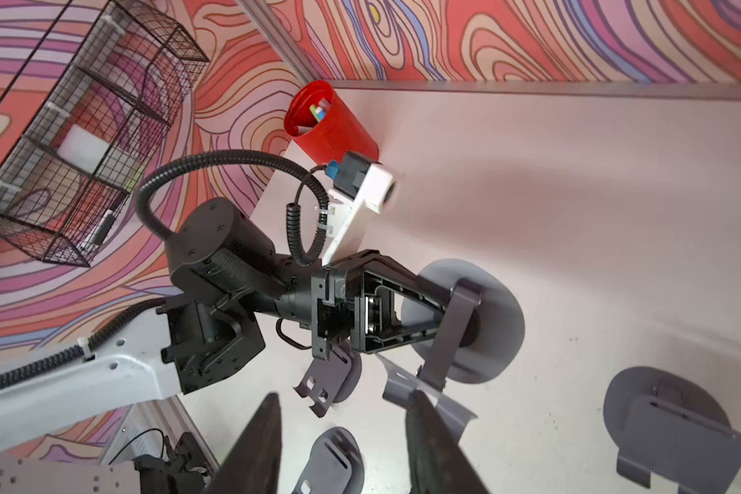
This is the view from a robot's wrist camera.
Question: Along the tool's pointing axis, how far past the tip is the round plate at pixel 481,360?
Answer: 11.0 cm more.

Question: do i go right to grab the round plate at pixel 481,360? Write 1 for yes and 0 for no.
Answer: 1

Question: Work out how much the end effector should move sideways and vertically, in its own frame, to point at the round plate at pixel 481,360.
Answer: Shift 9.6 cm to the right and 10.2 cm down.

